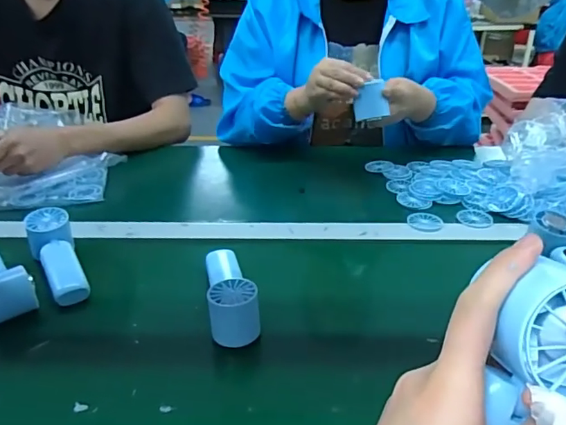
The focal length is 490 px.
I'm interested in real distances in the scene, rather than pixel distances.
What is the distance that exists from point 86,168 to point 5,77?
15.61 inches

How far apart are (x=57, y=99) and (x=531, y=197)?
3.166ft

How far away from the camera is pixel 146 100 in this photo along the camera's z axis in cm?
102.9

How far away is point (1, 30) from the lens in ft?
3.420

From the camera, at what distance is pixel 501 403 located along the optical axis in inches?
8.57

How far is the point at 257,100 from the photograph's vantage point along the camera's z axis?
0.896m

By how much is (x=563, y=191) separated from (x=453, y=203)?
161 millimetres

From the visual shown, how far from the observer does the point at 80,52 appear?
1060mm

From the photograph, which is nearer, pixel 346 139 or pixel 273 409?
pixel 273 409

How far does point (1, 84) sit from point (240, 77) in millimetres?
522

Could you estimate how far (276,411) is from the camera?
1.802ft

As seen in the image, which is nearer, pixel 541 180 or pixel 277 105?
pixel 541 180

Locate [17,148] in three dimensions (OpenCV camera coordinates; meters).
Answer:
(-0.422, -0.101, 0.787)

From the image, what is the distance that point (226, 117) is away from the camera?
982 millimetres

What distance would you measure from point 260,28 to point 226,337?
25.49 inches

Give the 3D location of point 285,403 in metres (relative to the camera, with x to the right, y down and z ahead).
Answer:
(0.003, 0.215, 0.556)

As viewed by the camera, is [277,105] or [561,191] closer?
[561,191]

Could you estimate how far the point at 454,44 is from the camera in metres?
0.917

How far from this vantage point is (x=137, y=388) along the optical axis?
48.2cm

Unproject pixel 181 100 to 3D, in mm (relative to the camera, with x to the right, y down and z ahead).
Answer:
(-211, -234, 1029)

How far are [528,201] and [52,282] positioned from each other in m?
0.666

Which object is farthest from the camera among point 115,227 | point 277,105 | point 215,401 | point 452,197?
point 277,105

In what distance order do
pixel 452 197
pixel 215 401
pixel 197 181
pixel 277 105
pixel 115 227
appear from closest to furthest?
1. pixel 215 401
2. pixel 115 227
3. pixel 452 197
4. pixel 277 105
5. pixel 197 181
